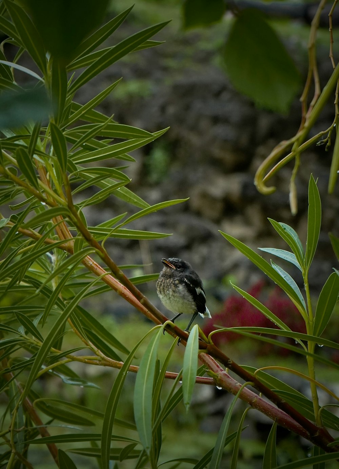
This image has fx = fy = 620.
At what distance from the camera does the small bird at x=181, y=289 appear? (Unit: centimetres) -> 69.0 centimetres
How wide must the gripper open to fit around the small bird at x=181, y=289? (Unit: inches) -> 2.0 inches
